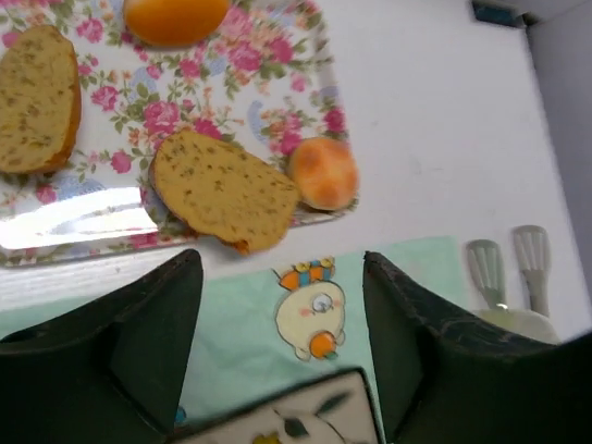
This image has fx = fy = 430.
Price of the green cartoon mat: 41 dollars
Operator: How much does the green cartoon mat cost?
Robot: 41 dollars
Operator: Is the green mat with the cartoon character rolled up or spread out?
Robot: Spread out flat
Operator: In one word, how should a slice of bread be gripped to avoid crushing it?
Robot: Gently
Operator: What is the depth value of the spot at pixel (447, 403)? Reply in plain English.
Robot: The scene depth at the spot at pixel (447, 403) is 64 mm.
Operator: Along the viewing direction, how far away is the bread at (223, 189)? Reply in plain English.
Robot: The scene depth at the bread at (223, 189) is 314 mm.
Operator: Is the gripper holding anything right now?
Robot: No, its two black fingers are apart with nothing held between them.
